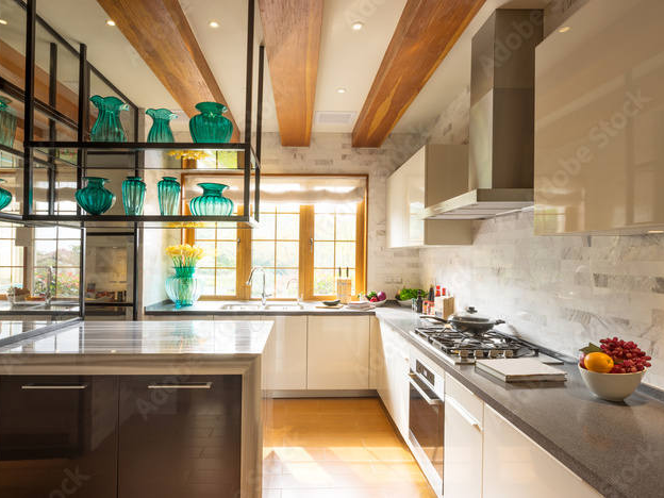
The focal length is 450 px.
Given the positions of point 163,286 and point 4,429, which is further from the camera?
point 163,286

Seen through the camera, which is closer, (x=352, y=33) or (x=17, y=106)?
(x=17, y=106)

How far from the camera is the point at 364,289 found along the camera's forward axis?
470 centimetres

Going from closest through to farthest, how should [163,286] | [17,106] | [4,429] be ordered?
[4,429], [17,106], [163,286]

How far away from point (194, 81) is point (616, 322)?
9.01ft

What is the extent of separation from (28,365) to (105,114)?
131 centimetres

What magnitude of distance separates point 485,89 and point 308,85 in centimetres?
116

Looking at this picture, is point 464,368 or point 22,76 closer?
point 464,368

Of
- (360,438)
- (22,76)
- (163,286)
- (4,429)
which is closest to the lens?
(4,429)

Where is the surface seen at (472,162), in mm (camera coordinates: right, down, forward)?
(781, -487, 2583)

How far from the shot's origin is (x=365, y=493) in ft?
8.49

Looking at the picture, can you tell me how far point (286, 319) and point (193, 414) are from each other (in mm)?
2129

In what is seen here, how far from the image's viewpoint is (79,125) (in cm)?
241

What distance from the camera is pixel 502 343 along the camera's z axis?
8.30 feet

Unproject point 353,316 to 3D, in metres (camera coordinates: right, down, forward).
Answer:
(0.18, 0.62, 4.10)

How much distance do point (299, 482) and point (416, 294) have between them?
2272mm

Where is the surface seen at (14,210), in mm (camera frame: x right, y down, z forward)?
(-1797, -218, 2374)

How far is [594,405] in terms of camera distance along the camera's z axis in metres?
1.60

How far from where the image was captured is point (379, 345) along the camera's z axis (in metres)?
3.98

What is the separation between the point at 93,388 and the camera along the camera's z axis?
6.01 ft

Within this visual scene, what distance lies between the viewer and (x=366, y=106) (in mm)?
3667

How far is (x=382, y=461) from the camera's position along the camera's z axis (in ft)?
9.79

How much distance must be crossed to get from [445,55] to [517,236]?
115cm
